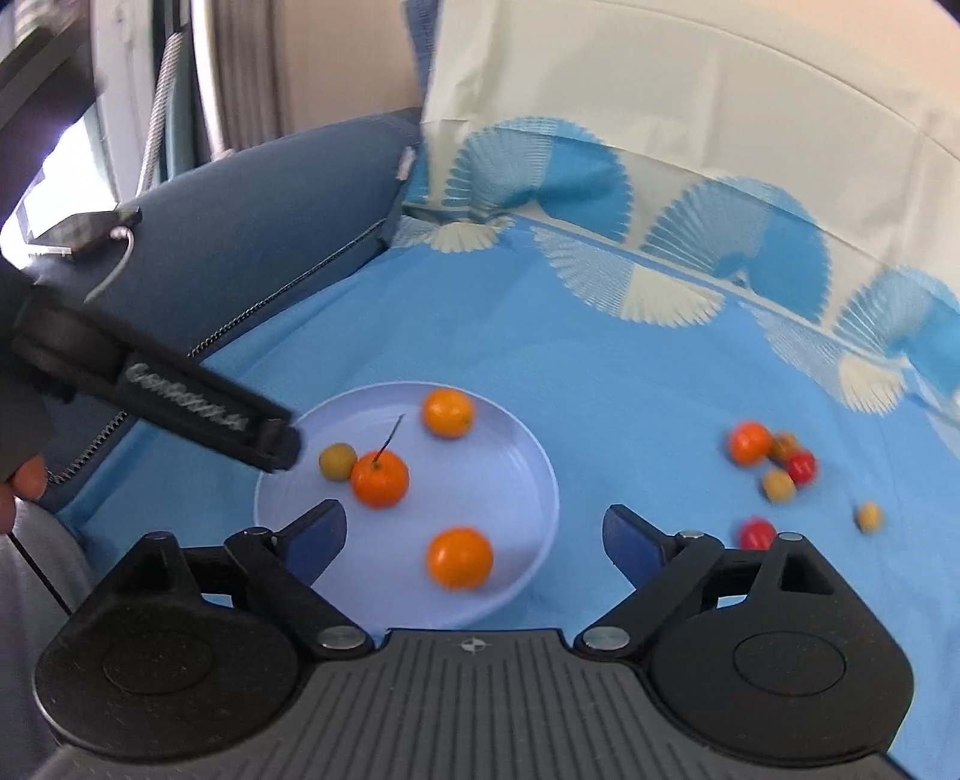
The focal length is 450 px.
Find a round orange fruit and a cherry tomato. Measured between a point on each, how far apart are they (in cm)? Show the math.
Round orange fruit: at (448, 410), depth ≈ 31.0 cm
Cherry tomato: at (801, 467), depth ≈ 28.9 cm
Gap across the image ≈ 28.4 cm
Depth gap = 31.0 - 28.9 = 2.1 cm
Distance = √(gap across the image² + depth gap²) = √(28.4² + 2.1²) = 28.5 cm
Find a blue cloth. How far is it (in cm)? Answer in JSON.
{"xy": [631, 410], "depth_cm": 35.7}
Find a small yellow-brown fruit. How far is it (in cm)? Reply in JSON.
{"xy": [778, 486], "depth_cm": 28.3}
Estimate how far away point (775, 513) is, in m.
0.28
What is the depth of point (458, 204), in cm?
56.2
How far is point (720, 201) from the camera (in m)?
0.45
